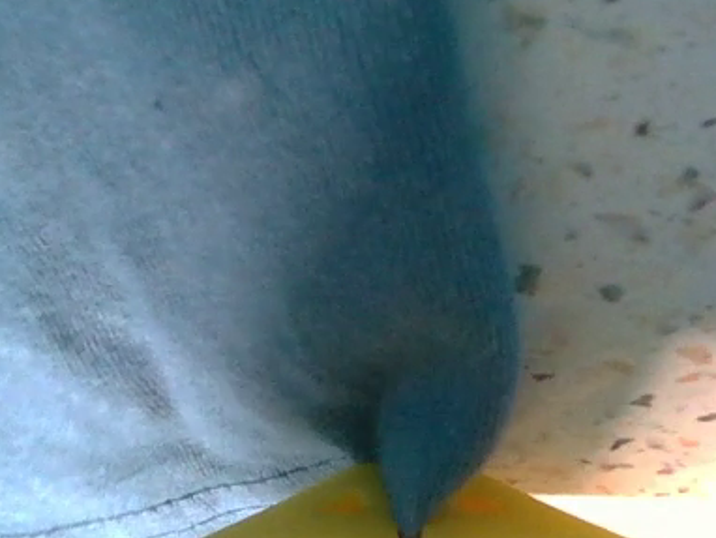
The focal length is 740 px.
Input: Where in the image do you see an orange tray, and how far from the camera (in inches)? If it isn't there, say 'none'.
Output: none
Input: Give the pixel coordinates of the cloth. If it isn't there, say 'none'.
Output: (117, 147)
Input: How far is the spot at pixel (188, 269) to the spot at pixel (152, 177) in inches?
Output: The segment joining the spot at pixel (188, 269) and the spot at pixel (152, 177) has a length of 0.4 in.
